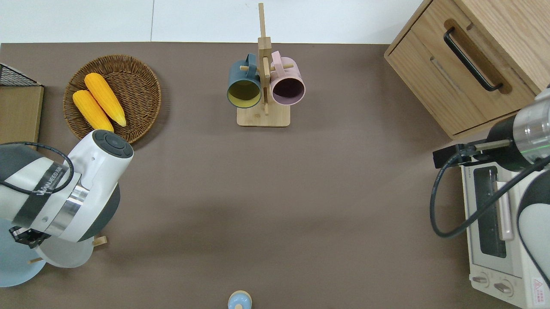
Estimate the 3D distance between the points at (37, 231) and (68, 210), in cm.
24.6
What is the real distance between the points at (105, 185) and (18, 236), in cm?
25.2
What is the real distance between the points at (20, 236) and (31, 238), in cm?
4.7
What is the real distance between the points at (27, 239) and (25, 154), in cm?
27.0
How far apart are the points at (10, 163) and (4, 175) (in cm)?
1.7
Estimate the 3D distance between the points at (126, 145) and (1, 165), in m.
0.164
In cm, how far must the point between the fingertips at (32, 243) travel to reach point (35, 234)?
5.1
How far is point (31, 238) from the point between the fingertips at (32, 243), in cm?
6.0
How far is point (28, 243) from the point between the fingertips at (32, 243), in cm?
6.0
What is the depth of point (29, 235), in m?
0.594
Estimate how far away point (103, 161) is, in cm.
46.2
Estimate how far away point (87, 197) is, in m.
0.434
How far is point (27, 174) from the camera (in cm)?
39.4
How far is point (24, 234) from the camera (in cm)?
56.3
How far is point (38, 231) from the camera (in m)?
0.574
